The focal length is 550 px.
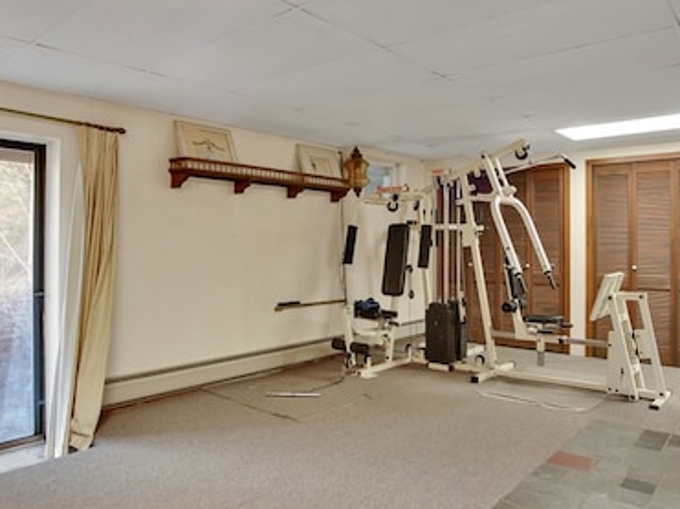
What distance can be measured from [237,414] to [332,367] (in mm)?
1661

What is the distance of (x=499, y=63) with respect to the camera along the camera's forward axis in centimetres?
315

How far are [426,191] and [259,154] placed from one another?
1684 mm

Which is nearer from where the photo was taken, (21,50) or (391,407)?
(21,50)

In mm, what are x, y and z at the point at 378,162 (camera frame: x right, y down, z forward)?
(468, -1125, 6594)

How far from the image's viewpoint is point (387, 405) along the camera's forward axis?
4.36m

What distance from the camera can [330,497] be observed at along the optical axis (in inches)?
112

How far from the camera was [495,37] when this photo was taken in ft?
9.00

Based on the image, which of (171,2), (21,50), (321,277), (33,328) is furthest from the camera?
(321,277)

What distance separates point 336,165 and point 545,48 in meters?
3.26

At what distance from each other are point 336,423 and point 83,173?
2.47m

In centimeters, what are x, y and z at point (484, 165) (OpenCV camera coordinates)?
(132, -82, 498)

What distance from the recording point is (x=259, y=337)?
208 inches

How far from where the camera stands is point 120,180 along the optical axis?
4.14 metres

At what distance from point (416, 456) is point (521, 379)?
2.11m

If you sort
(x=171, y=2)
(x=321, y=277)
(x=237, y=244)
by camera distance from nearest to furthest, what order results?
(x=171, y=2), (x=237, y=244), (x=321, y=277)

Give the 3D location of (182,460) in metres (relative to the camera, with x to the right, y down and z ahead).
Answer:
(-0.92, 1.20, 3.32)

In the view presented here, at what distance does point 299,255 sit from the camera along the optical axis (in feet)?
18.5

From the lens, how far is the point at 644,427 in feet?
12.5

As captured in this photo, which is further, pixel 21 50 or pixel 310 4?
pixel 21 50

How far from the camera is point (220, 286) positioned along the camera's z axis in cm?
488

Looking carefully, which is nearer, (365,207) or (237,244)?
(237,244)

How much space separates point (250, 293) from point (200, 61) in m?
2.50
